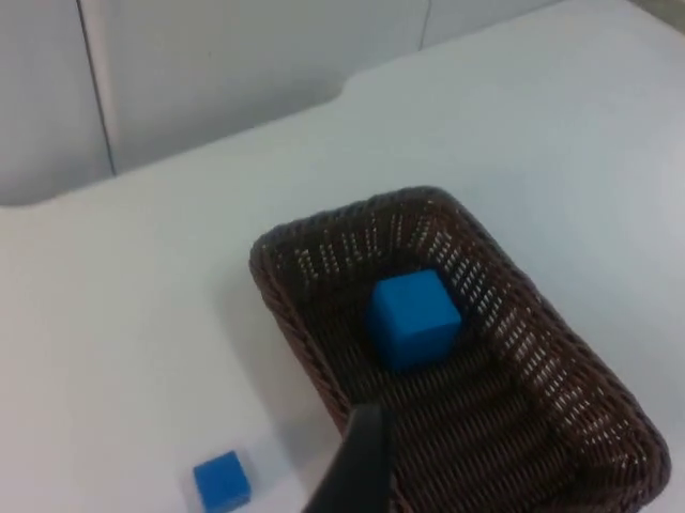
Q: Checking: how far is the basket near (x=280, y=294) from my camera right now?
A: 46.4 centimetres
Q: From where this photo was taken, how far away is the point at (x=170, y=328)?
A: 52.1 centimetres
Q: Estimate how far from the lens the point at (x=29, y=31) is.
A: 50.4 centimetres
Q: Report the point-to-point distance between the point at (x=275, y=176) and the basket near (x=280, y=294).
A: 21.2 centimetres
